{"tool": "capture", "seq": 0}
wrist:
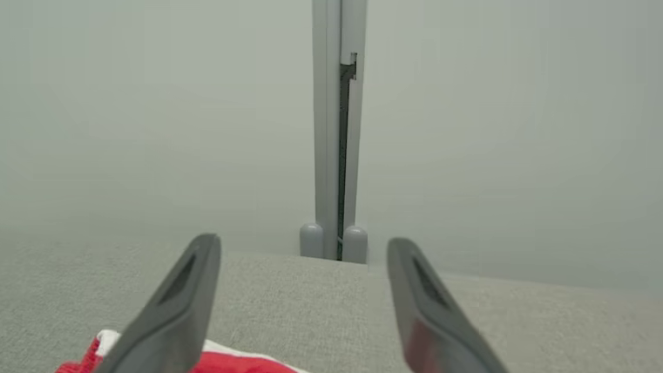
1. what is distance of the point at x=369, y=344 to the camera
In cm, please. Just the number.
28.1
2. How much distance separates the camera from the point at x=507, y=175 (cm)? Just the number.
58.2
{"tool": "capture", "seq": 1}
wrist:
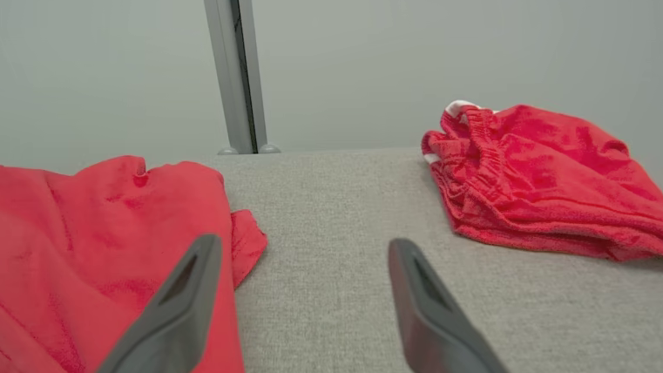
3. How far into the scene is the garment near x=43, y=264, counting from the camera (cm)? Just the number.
21.1
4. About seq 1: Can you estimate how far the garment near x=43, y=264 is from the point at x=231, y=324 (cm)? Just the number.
11.1
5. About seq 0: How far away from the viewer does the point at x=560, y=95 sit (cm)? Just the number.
53.1
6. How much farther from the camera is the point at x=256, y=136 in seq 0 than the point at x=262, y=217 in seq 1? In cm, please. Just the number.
32.6
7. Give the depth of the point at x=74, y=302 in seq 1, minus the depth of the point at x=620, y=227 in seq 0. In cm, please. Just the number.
-39.1
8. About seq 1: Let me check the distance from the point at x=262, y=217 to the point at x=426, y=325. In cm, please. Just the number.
22.5
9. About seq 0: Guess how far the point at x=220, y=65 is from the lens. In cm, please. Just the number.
58.7
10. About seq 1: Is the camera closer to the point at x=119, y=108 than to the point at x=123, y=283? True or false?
false
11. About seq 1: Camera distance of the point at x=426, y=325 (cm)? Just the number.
8.1
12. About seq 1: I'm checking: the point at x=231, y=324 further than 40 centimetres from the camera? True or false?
false
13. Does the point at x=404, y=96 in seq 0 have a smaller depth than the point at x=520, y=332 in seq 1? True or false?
false
